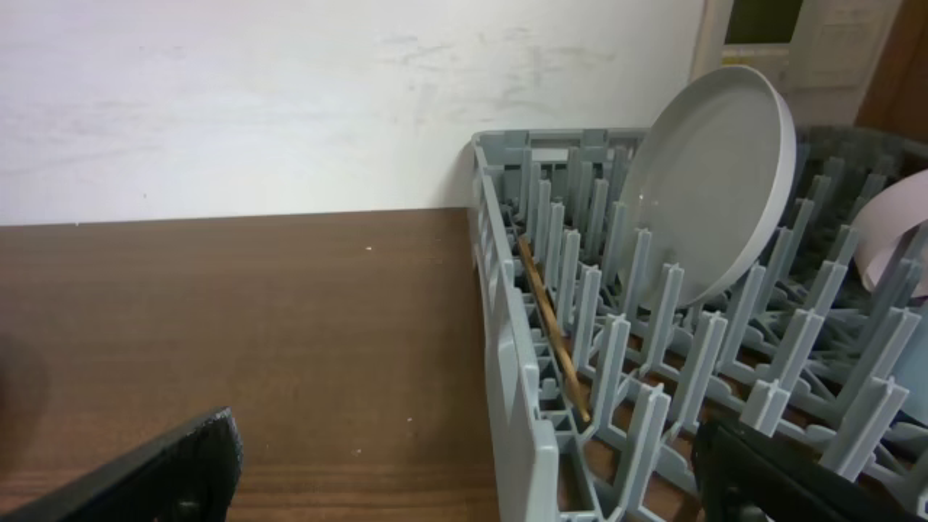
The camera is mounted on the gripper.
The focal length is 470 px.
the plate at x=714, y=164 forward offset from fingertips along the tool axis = 281 mm
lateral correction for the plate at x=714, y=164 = right
